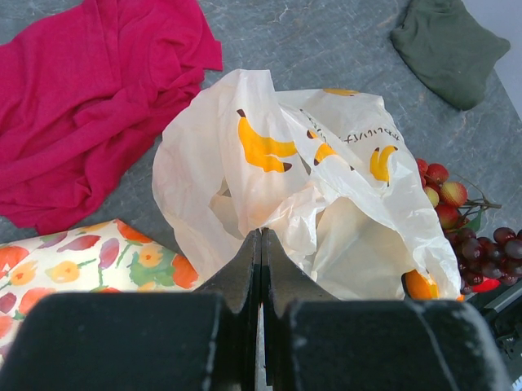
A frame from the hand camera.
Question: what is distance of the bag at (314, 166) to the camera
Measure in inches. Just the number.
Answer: 10.5

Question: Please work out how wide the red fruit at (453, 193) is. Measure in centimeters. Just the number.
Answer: 3.8

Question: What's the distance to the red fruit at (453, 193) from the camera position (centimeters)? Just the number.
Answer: 46.5

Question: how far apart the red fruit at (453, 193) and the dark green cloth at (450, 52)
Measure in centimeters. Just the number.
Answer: 35.7

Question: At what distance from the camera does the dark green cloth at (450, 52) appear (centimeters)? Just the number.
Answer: 64.6

